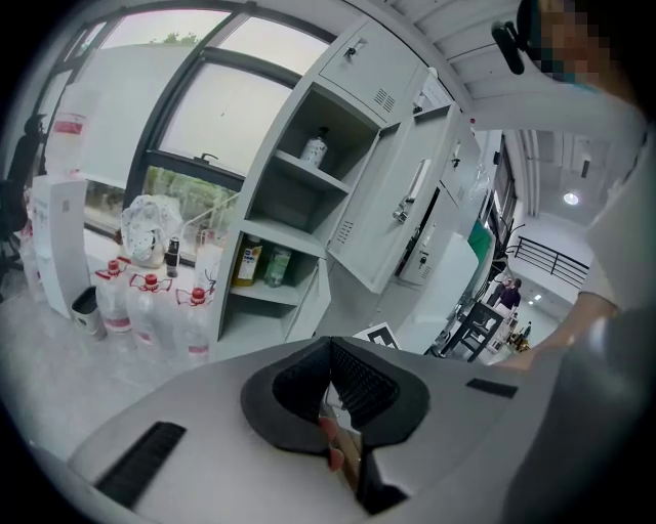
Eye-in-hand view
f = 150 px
- Could you estimate how far the open locker near <308, 193> is from the camera?
- The z-distance from the camera to the open locker near <308, 193> is 29.4in.
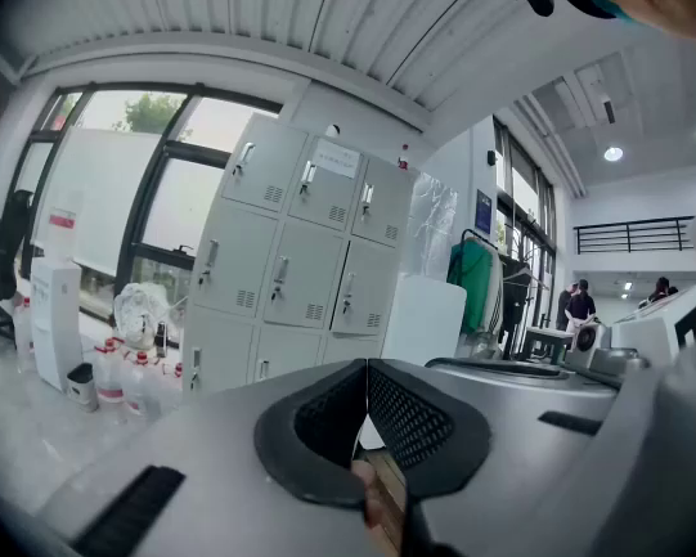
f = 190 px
- Could you estimate how far the lockers near <300, 270> is from the camera?
- The z-distance from the camera to the lockers near <300, 270> is 32.0in.
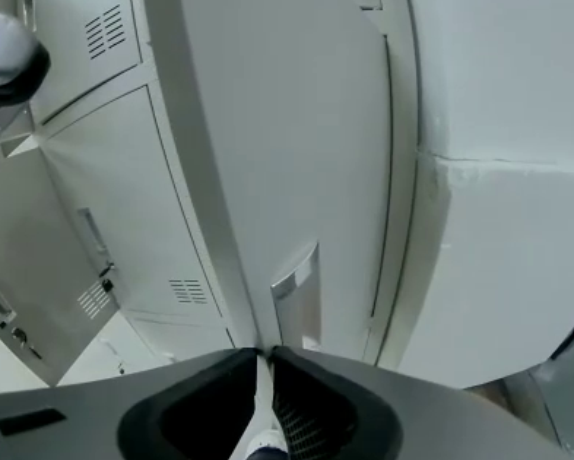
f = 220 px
- Could you estimate how far point <140, 246> is from the camera?
- The z-distance from the camera to point <140, 246> is 13.4in.
